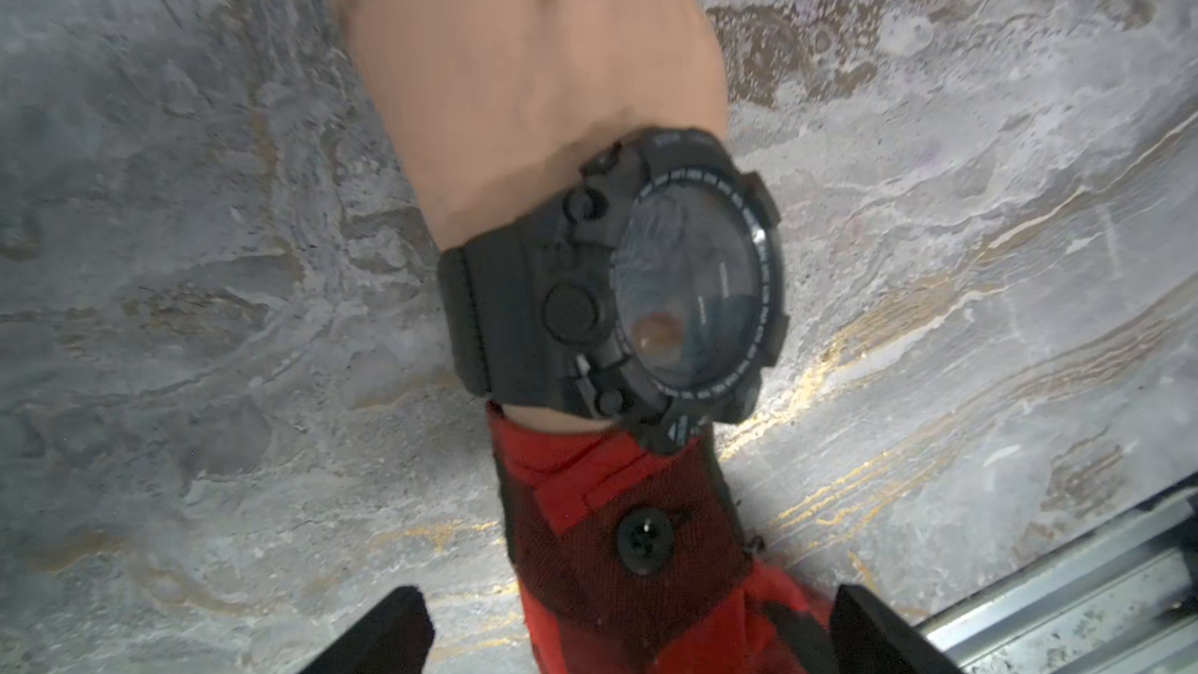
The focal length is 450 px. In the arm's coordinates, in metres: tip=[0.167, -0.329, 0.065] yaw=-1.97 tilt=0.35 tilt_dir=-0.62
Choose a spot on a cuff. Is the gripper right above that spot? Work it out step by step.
Cuff: at (623, 508)
Spot straight below the gripper: (630, 614)
Offset right in the image ≈ -0.002 m
Offset up in the image ≈ 0.023 m
Image right, in the arm's axes = (cos(yaw), sin(yaw)) = (cos(-1.97), sin(-1.97)) = (-0.389, -0.921)
Image up, in the arm's axes = (-sin(yaw), cos(yaw)) = (0.921, -0.389)
Move = offset right × image right + offset up × image up = -0.002 × (-0.389, -0.921) + 0.023 × (0.921, -0.389) = (0.022, -0.007) m
New position = tip + move = (0.167, -0.329) + (0.022, -0.007) = (0.189, -0.336) m
Length of the move = √(0.022² + (-0.007)²) = 0.023 m
Lined up (within 0.02 m)? 0.023 ≥ 0.02, so no
